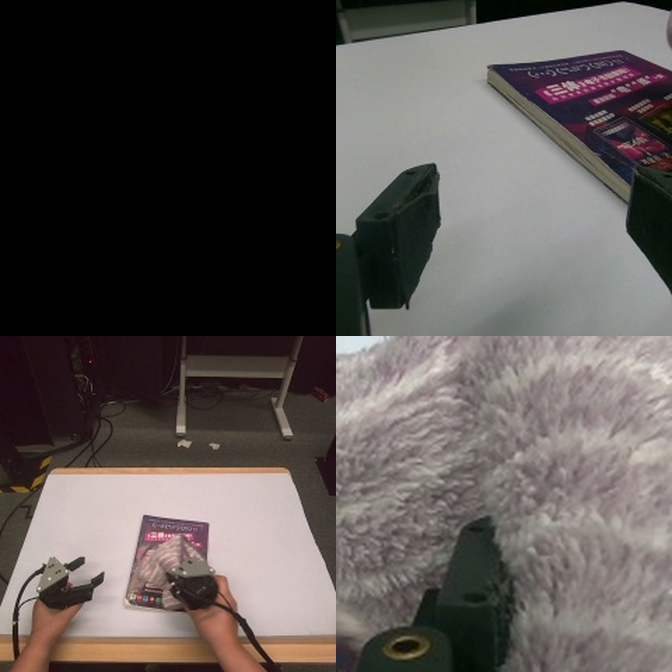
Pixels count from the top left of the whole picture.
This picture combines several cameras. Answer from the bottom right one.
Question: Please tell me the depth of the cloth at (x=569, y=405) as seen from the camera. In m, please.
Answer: 0.070 m.

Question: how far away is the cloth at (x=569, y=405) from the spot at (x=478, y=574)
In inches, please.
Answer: 1.0 in.

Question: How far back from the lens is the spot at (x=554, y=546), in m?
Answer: 0.068 m.

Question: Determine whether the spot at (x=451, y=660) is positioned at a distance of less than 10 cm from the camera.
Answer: Yes.

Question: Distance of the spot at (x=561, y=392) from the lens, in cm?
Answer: 7.1 cm.

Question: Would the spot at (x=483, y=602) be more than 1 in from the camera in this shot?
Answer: Yes.

